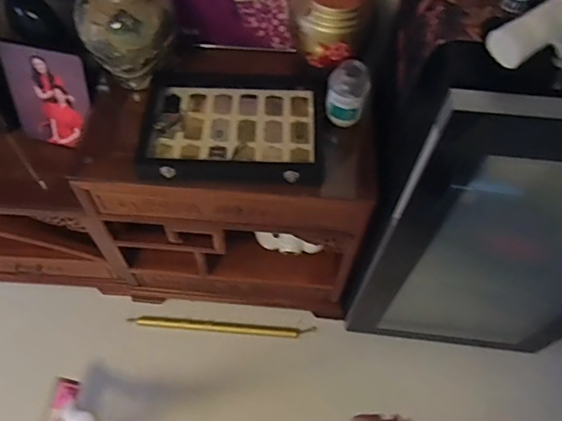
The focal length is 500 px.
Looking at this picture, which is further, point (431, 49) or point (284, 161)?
point (284, 161)

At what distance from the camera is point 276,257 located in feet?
4.01

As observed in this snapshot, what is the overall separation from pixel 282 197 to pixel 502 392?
78.4 cm

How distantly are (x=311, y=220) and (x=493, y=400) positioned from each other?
70.2 cm

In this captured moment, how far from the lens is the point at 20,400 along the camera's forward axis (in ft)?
4.00

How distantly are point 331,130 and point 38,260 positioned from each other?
2.759 feet

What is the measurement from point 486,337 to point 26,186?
113.4 centimetres

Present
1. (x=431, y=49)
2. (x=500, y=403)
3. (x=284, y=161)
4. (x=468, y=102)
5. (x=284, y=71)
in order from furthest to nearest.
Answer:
(x=500, y=403) → (x=284, y=71) → (x=284, y=161) → (x=431, y=49) → (x=468, y=102)

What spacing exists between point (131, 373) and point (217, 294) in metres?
0.30

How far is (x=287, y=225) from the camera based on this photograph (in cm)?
101.8

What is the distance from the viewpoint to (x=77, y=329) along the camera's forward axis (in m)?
1.30

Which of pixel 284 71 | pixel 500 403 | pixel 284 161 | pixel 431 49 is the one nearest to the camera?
pixel 431 49

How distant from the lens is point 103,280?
1.33 meters

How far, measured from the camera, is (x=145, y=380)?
50.72 inches

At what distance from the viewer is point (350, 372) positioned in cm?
131.9

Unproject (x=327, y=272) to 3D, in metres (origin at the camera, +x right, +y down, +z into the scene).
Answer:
(0.113, 0.153, 1.235)

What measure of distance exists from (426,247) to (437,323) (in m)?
0.26

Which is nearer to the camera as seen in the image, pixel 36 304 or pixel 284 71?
pixel 284 71

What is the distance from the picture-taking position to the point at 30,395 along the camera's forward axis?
48.34 inches

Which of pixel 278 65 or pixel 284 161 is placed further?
pixel 278 65

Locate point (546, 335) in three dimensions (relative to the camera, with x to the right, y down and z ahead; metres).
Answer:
(0.597, 0.281, 1.156)

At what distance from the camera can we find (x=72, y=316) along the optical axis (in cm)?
131.3

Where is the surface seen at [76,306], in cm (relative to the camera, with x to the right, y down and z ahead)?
(-55.2, 26.0, 131.8)
